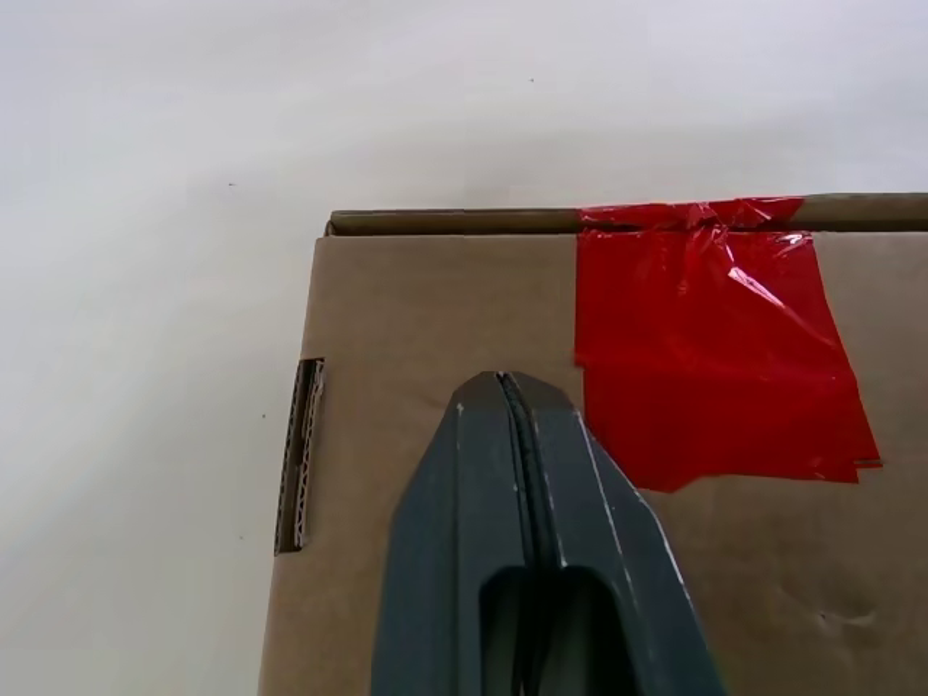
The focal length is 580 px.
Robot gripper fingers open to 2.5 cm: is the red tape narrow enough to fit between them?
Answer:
no
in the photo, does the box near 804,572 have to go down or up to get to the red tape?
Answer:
up
